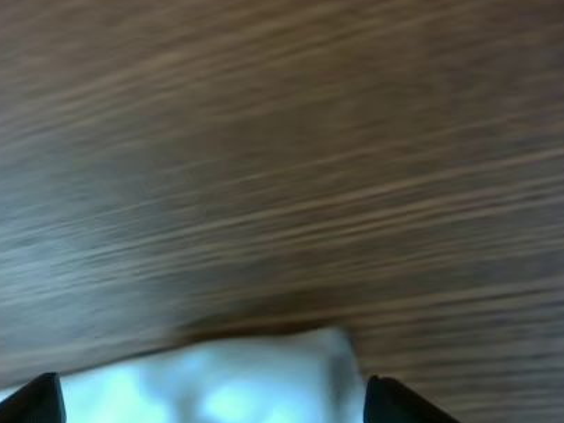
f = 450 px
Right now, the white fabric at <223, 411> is 2.3cm from the gripper tips.
